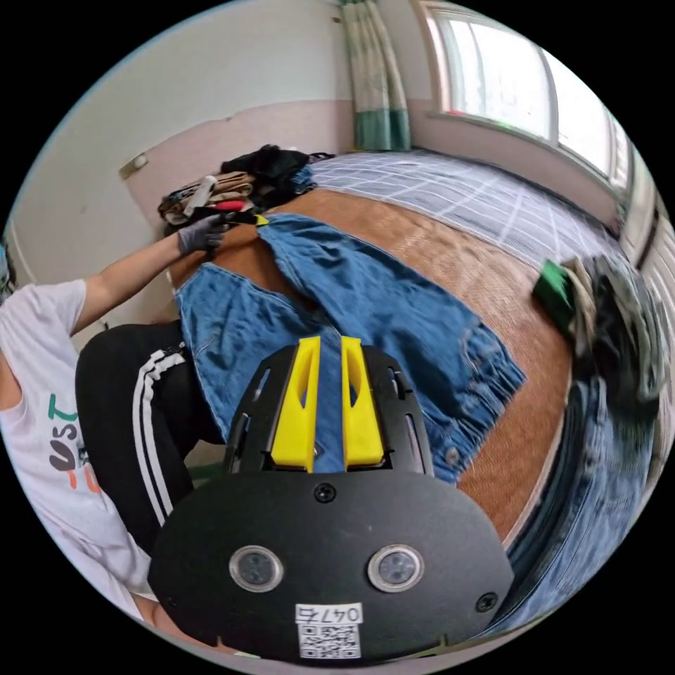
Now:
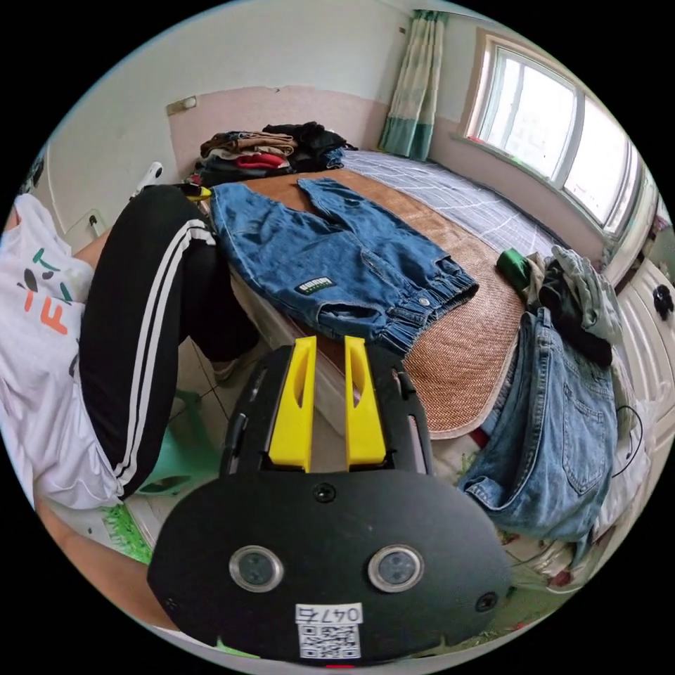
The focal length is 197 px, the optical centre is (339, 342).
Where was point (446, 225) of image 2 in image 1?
[456, 240]
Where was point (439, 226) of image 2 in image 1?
[448, 247]
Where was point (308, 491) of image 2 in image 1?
on the gripper
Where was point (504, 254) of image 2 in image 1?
[543, 279]
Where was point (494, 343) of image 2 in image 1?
[532, 447]
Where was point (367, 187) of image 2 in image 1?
[347, 210]
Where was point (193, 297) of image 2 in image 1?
[180, 430]
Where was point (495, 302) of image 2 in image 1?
[537, 368]
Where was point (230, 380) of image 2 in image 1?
hidden
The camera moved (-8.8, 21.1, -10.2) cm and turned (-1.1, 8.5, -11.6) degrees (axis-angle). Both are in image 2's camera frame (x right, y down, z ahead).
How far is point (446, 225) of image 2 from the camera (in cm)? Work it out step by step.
Same point in image 1: (456, 240)
Lens distortion: too large to triangulate
Estimated depth ≈ 59.7 cm
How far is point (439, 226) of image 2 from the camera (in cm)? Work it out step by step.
Same point in image 1: (448, 247)
Lens distortion: too large to triangulate
Estimated depth ≈ 58.0 cm
